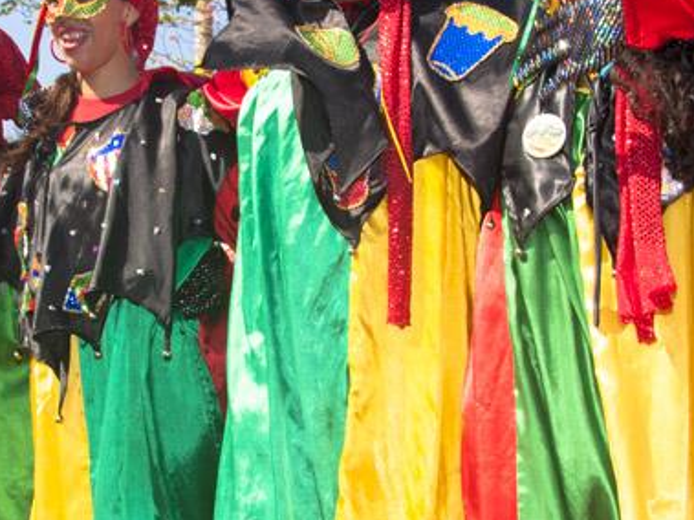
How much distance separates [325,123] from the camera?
10.4 ft

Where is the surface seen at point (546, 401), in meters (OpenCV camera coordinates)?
(0.37, 0.26, 2.87)

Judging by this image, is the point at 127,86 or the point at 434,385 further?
the point at 127,86

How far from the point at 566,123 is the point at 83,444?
52.1 inches

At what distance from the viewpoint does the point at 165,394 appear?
341cm

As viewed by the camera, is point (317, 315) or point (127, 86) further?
point (127, 86)

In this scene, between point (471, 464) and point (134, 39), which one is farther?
point (134, 39)

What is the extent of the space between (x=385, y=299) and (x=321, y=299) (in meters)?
0.13

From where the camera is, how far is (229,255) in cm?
358

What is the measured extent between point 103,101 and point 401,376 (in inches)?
48.2

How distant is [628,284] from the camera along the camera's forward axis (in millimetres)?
2747

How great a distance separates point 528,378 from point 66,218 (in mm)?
1284

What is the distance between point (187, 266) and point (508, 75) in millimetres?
896

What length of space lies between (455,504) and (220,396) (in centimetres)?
76

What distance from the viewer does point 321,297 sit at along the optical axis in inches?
121

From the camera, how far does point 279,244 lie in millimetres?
3168

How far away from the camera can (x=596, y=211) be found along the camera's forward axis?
9.43ft

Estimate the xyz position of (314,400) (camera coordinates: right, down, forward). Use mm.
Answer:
(-65, 273, 3013)

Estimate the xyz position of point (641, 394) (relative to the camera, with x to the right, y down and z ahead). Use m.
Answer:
(0.52, 0.24, 2.74)

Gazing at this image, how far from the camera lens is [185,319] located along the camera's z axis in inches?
138

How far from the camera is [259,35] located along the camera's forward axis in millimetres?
3232
